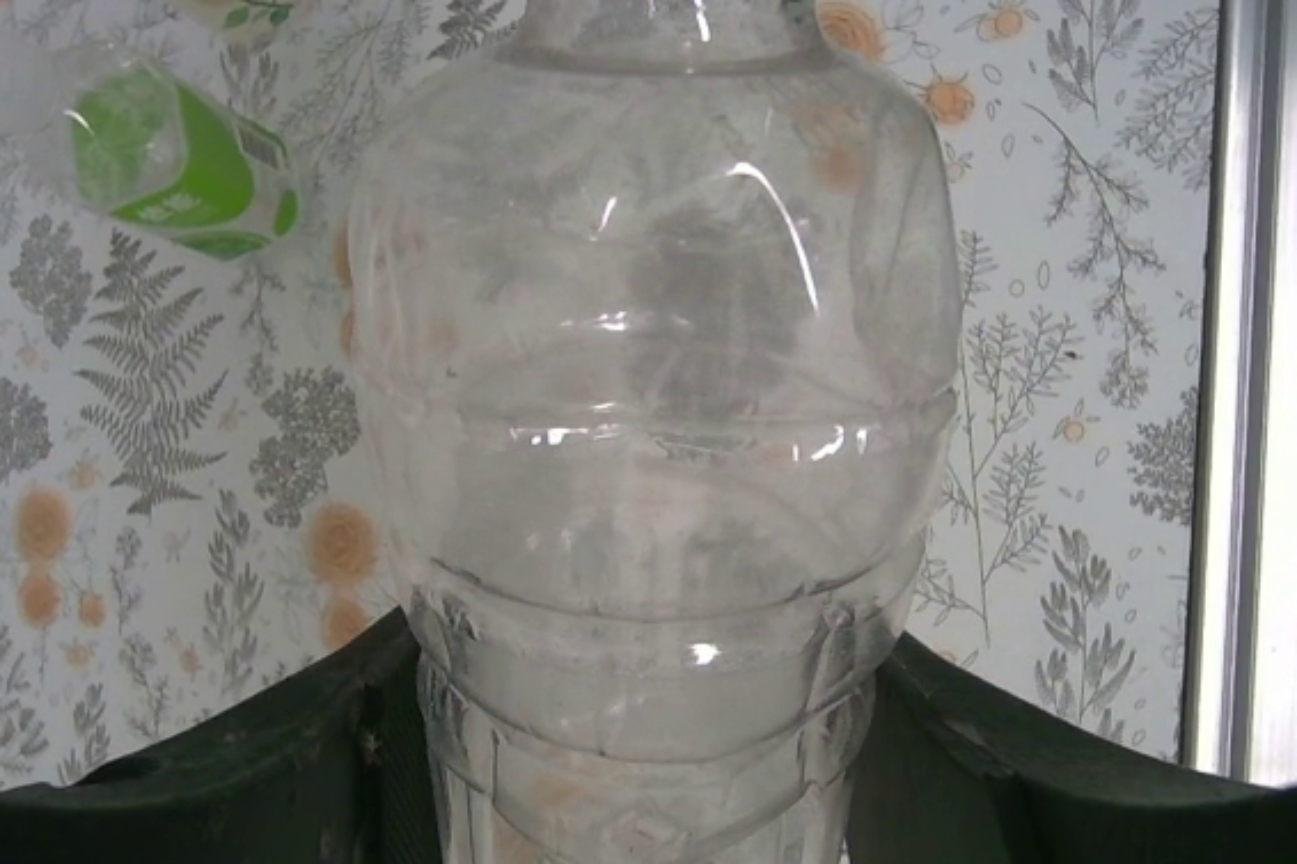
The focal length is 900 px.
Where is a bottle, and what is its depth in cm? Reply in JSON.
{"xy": [106, 127], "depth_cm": 35.0}
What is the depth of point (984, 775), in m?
0.076
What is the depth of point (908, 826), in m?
0.097
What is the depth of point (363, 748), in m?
0.092
